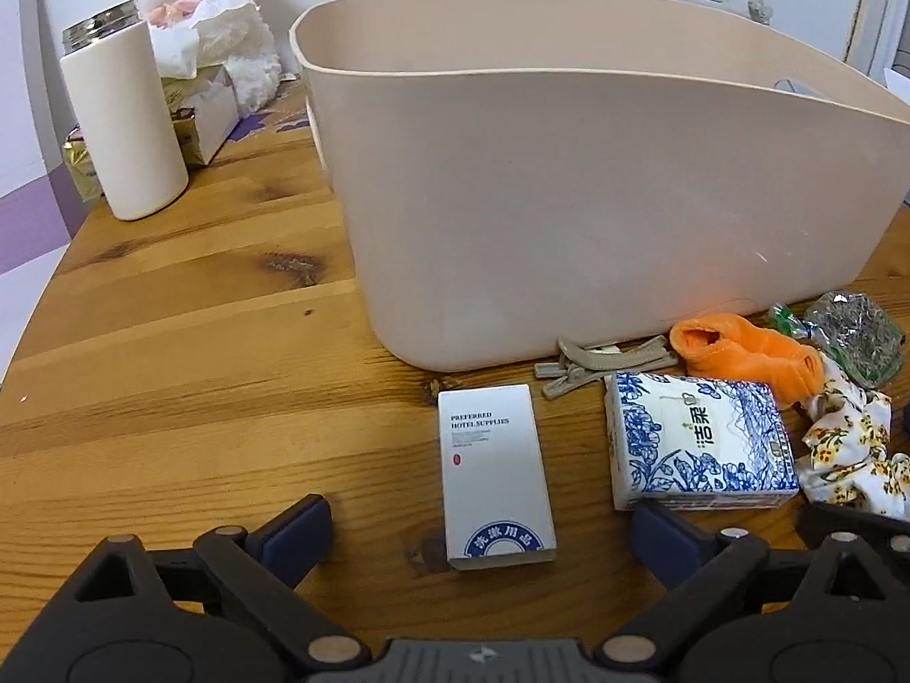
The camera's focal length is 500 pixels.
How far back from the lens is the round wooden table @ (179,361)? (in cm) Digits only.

19.8

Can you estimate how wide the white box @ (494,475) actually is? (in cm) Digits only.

3.2

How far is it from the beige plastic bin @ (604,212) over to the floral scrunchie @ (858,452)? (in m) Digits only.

0.126

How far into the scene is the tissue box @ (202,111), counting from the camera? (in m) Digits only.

0.303

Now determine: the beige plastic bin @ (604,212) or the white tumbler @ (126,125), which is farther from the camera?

white tumbler

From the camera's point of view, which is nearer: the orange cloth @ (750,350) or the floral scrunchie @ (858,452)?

floral scrunchie

